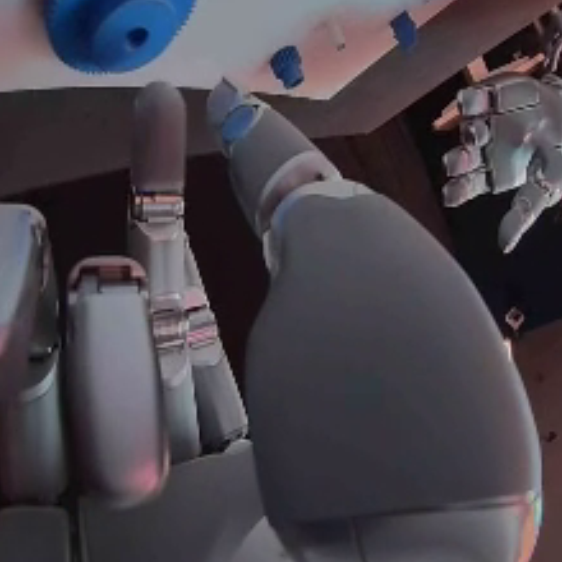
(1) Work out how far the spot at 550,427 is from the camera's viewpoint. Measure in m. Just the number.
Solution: 1.83
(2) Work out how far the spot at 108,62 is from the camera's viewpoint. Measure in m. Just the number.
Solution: 0.11
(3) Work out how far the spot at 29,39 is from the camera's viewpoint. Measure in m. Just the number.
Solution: 0.10
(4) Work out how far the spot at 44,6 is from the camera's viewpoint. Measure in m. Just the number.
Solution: 0.09
